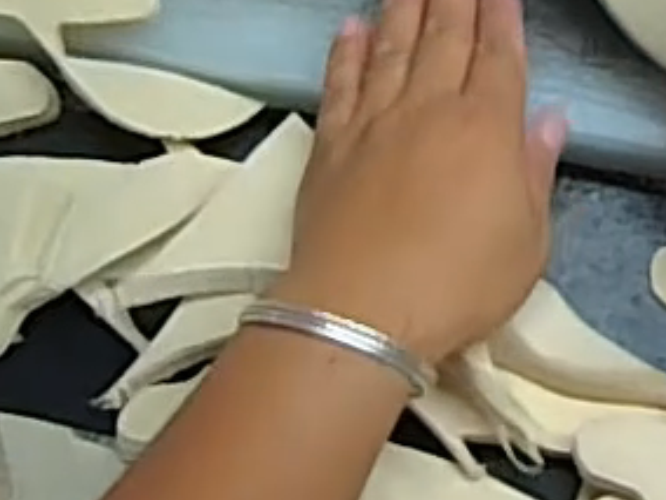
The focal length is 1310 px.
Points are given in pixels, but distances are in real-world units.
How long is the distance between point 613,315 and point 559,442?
0.242 feet

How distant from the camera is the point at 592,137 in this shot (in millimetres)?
482

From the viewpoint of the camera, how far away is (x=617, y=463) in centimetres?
44.0

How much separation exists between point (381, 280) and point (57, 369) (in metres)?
0.16

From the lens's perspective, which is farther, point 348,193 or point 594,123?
point 594,123

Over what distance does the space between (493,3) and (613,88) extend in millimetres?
55

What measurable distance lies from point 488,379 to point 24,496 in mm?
177

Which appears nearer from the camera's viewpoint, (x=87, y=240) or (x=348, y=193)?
(x=348, y=193)

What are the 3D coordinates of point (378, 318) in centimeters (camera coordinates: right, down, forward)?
(1.4, 2.1, 40.0)

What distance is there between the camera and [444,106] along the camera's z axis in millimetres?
445

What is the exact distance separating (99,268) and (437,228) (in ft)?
0.47

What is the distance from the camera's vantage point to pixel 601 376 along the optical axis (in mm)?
456

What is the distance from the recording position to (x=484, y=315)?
421mm

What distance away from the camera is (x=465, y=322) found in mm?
414

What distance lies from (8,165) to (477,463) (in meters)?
0.21

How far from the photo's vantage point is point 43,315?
1.672ft

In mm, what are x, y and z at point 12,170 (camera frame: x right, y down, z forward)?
(-122, -30, 524)

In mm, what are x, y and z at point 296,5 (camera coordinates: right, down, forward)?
(-13, -92, 509)

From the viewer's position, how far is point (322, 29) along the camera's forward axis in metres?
0.51

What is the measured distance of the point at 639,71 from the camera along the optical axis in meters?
0.49
